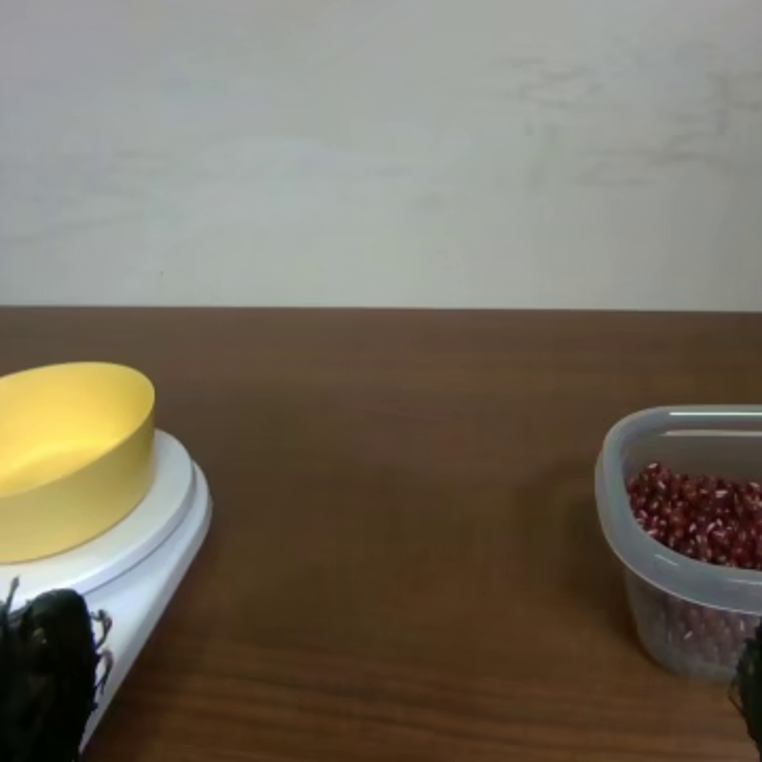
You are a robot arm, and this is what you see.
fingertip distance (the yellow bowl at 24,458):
35.1 cm
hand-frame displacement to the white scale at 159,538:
12.9 cm to the left, 13.4 cm down, 19.4 cm forward
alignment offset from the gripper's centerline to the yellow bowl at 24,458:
22.0 cm to the left, 12.1 cm down
